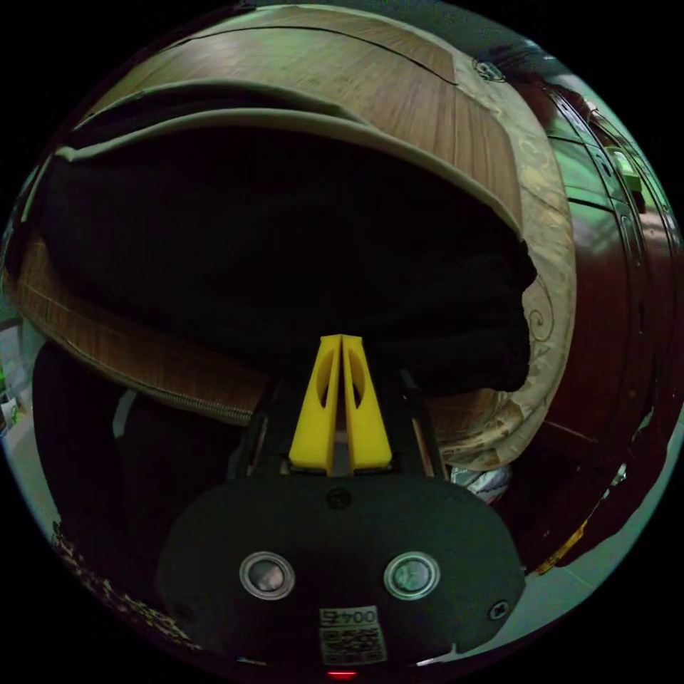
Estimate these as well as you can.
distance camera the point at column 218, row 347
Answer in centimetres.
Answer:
16.2 centimetres
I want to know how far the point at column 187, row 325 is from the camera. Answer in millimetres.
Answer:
148 millimetres
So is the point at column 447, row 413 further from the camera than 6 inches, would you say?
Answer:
yes
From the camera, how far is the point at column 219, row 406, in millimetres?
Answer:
182 millimetres
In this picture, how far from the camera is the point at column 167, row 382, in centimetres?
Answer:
16.2 centimetres
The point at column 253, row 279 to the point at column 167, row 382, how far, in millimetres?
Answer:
145 millimetres
